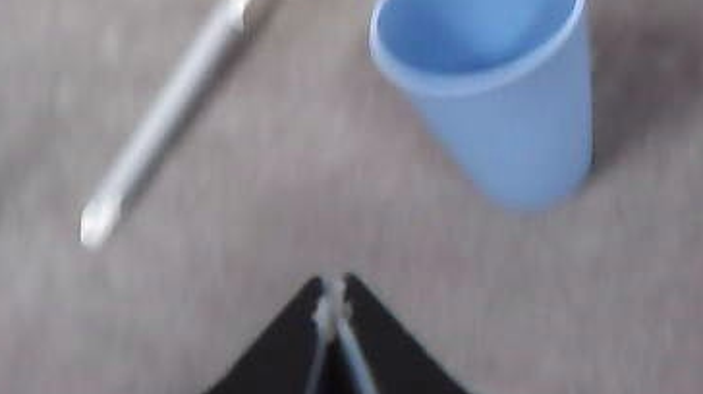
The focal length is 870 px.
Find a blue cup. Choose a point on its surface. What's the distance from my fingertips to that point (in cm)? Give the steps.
Where the fingertips would meet: at (333, 298), depth ≈ 13.4 cm
Blue cup: at (479, 28), depth ≈ 37.7 cm
Ahead = object depth - fingertip depth = 37.7 - 13.4 = 24.3 cm
Right of the fingertips ≈ 6.3 cm
Down from the fingertips ≈ -7.0 cm
Distance = sqrt(ahead^2 + right^2 + down^2) = sqrt(24.3^2 + 6.3^2 + (-7.0)^2) = 26.1 cm
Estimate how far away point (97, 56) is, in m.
0.58
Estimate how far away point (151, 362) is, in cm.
41.7
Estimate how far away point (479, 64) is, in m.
0.39
